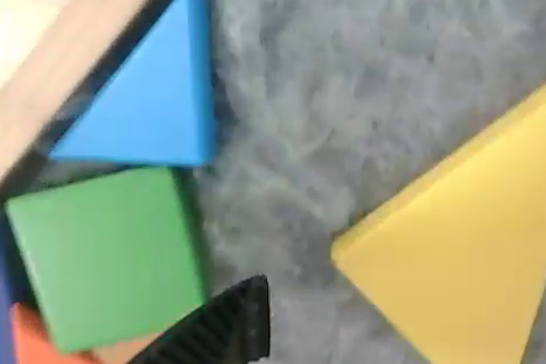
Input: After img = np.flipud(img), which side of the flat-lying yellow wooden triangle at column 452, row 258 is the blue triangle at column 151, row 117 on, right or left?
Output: left
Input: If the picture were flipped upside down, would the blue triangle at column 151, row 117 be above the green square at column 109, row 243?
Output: no
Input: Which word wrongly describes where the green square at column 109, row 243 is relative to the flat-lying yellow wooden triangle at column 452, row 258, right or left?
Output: right
